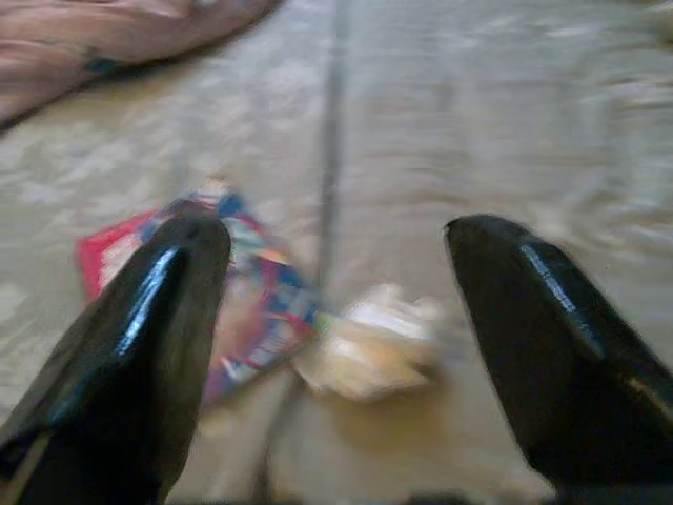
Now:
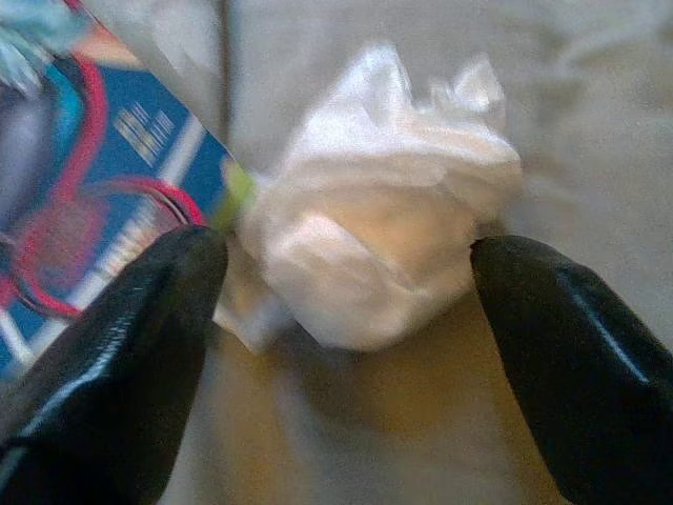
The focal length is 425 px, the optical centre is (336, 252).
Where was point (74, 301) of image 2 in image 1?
[251, 358]
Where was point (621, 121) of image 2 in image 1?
hidden
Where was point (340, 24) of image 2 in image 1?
[379, 245]
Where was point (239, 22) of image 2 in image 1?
[331, 241]
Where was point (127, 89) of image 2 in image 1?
[281, 273]
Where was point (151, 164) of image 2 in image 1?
[287, 306]
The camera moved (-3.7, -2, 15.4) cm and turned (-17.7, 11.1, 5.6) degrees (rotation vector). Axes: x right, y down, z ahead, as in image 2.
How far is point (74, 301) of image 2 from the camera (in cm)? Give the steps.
Same point in image 1: (251, 358)
Lens distortion: small
With the camera's turn undone = (251, 358) rotated by (17.7, -11.1, -5.6) degrees = (169, 239)
Parallax in x = 169 - 74 = 95 px
Pixels from centre = 169 - 336 = -167 px
Depth = (focal length · move right - pixels from centre · move ahead) / parallax = (425 · (-3.7) - (-167) · 15.4) / 95 = (-1572.5 - (-2571.8)) / 95 = 999.3 / 95 = 10.5 cm
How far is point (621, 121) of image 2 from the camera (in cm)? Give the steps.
Same point in image 1: hidden, so can't triangulate
Estimated depth ≈ 14.2 cm
